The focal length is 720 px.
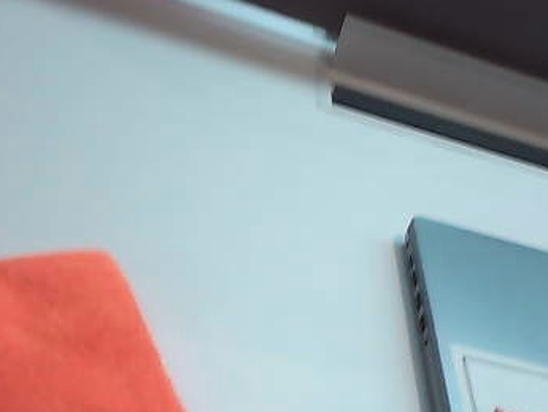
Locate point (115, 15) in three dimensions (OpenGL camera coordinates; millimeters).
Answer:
(-145, 176, -700)

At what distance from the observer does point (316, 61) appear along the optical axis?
2.511ft

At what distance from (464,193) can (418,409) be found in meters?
0.276

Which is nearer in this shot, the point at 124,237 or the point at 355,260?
the point at 124,237

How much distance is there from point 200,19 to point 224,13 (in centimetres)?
4.9

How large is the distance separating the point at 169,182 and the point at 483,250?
0.220m

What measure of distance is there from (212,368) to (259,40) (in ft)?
1.554

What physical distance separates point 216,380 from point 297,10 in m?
0.513

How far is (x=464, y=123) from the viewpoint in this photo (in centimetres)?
74.7

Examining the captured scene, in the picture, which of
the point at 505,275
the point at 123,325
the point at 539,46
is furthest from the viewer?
the point at 539,46

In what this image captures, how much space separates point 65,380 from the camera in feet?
1.033

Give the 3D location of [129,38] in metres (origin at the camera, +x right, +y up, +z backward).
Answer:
(-0.127, 0.148, -0.668)

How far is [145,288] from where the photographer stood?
39.9cm

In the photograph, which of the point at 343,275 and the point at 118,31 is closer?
the point at 343,275

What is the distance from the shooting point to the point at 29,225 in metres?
0.417

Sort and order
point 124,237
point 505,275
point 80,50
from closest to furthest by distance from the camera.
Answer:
point 124,237, point 505,275, point 80,50

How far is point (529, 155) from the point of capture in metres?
0.728

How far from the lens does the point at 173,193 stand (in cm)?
48.3

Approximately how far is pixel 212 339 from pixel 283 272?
80 millimetres

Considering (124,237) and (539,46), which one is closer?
(124,237)

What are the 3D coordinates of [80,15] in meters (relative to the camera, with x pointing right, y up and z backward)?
(-0.171, 0.169, -0.677)

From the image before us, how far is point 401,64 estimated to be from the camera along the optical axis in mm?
754

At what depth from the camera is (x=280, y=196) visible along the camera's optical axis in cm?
51.7
